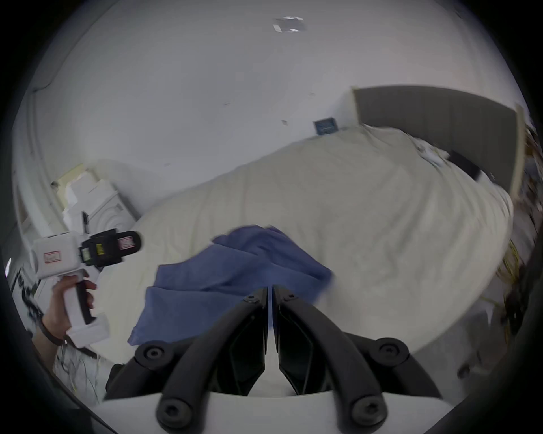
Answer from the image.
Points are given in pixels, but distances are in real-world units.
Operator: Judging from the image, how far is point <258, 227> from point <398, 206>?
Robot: 381 mm
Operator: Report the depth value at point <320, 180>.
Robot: 553 mm
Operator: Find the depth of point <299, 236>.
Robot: 386 mm
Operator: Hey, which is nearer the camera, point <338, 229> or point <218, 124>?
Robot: point <338, 229>
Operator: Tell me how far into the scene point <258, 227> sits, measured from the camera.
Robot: 423 mm
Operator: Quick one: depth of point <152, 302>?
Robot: 336 mm
